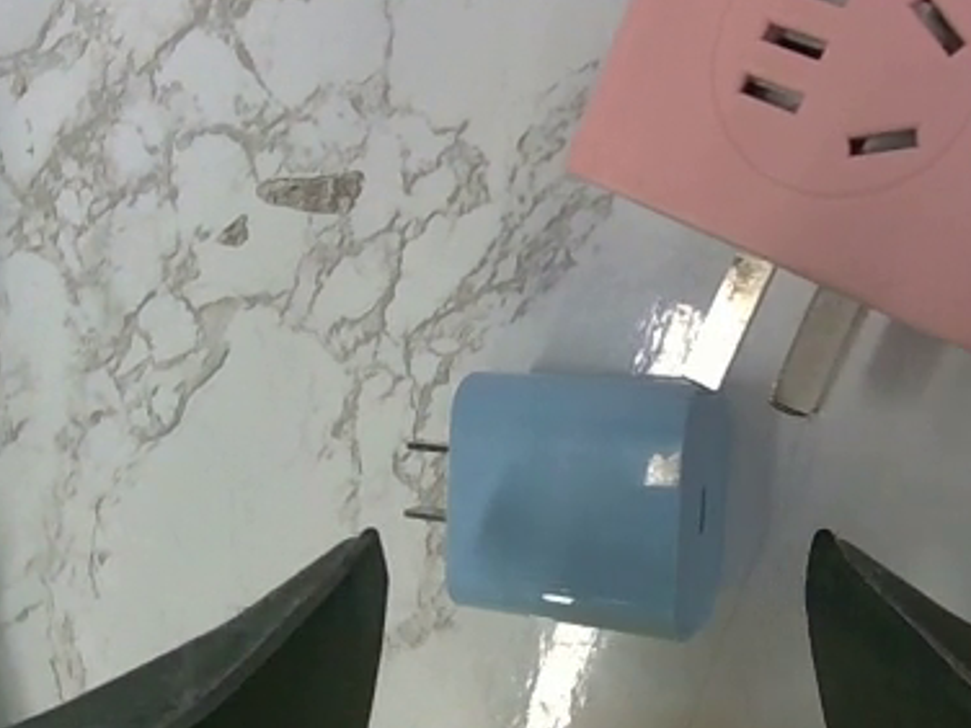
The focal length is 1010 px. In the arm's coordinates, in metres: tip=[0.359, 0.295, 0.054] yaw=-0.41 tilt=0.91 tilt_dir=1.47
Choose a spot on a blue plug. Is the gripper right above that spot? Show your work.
Blue plug: pixel (587, 496)
Where the gripper would land: (621, 553)
Gap right in the picture ≈ -0.006 m
Gap up in the picture ≈ 0.009 m
Picture right, in the arm's axes = (cos(yaw), sin(yaw)) = (cos(-0.41), sin(-0.41)) = (0.917, -0.399)
Picture up, in the arm's axes = (-sin(yaw), cos(yaw)) = (0.399, 0.917)
Move = gap right × picture right + gap up × picture up = -0.006 × (0.917, -0.399) + 0.009 × (0.399, 0.917) = (-0.002, 0.011) m
Goal = tip + move = (0.359, 0.295) + (-0.002, 0.011) = (0.357, 0.306) m
Length of the move = √((-0.002)² + 0.011²) = 0.011 m
Lined up (within 0.02 m)? 0.011 < 0.02, so yes
